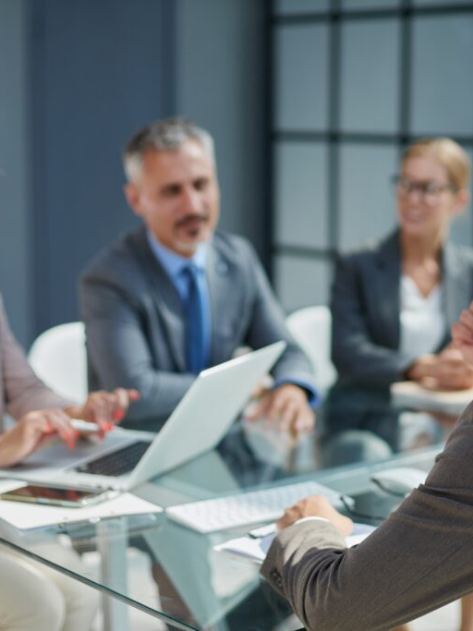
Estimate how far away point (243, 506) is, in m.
2.064
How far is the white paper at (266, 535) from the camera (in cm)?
185.5
